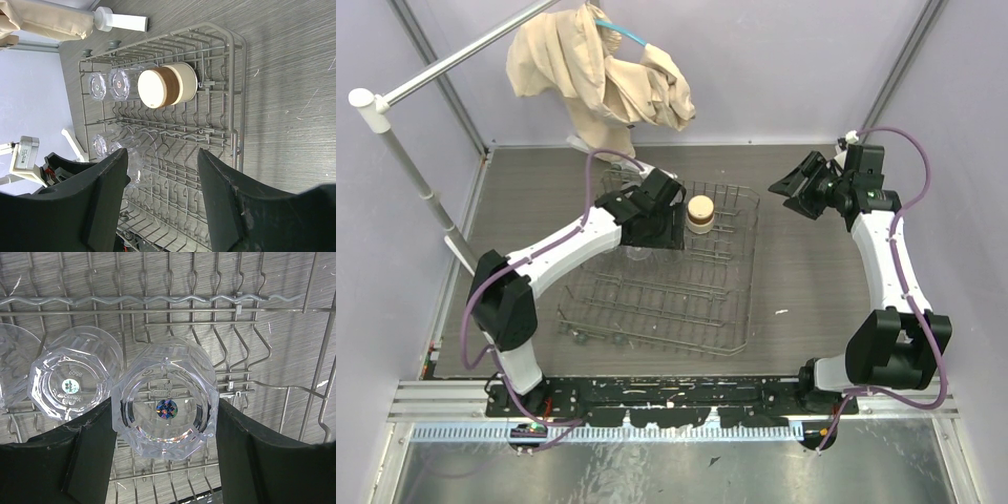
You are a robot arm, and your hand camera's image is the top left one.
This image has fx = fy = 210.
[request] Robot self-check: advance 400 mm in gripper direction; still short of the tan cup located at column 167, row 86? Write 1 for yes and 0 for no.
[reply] 0
